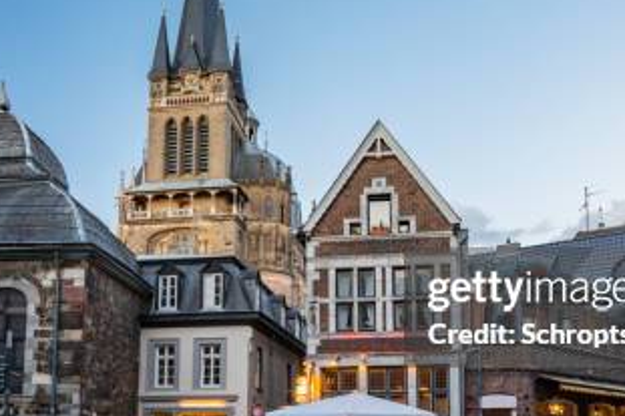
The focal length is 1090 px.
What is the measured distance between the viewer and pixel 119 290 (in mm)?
36195

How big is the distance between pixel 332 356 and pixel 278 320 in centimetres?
1202

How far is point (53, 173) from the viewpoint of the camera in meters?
42.0

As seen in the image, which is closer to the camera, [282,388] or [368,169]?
[368,169]

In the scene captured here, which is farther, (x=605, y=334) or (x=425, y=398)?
(x=605, y=334)

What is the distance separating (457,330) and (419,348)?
1278mm

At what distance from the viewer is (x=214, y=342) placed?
1496 inches

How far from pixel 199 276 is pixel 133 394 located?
15.8 ft

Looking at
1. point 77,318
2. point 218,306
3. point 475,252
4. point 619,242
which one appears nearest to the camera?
point 77,318

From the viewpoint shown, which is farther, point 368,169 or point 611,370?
point 611,370

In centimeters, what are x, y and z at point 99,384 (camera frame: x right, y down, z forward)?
(-653, 541, 3350)

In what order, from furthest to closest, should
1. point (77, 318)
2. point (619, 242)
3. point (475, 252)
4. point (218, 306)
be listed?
point (475, 252), point (619, 242), point (218, 306), point (77, 318)

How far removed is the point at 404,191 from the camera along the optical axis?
111 ft

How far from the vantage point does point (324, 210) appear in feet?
112

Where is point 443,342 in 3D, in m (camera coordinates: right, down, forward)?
(3.84, 3.96, 32.35)

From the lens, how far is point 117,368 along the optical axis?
35656mm

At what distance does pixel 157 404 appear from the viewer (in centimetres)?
3785

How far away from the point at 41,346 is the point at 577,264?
23956 millimetres

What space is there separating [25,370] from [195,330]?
763cm

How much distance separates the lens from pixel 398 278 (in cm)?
3330

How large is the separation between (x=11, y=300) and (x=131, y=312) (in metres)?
5.73

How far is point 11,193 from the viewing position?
35338 mm

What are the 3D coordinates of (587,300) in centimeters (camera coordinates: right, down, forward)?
(1094, 367, 4372)
